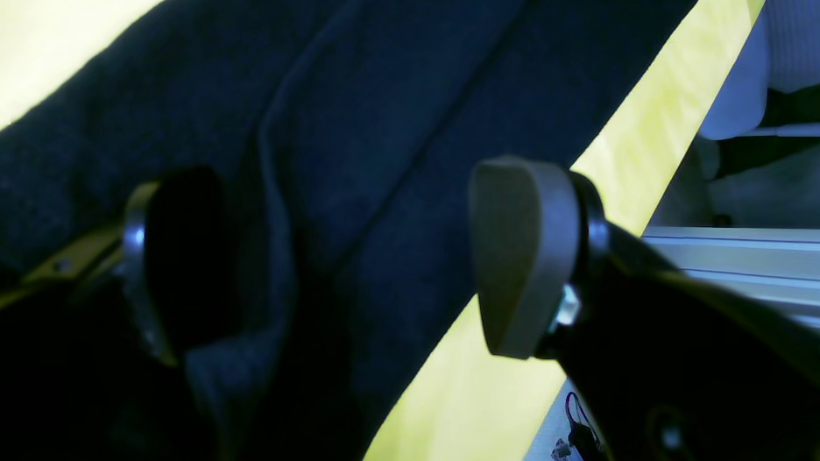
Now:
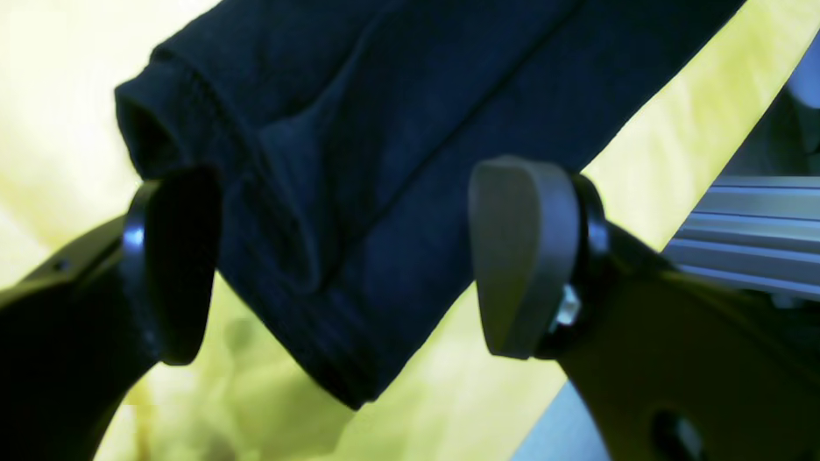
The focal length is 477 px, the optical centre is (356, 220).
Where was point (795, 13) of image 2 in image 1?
[706, 60]
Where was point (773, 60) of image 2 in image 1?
[689, 106]
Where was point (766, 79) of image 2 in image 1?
[685, 125]
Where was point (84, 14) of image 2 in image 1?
out of view
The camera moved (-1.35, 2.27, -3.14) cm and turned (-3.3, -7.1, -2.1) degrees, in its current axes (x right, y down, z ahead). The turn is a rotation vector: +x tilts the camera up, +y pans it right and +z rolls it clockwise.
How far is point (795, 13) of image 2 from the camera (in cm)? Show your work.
Same point in image 1: (706, 60)
Lens distortion: too large to triangulate
Depth ≈ 33.9 cm
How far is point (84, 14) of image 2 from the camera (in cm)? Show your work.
Same point in image 1: out of view, so can't triangulate
Depth ≈ 15.1 cm
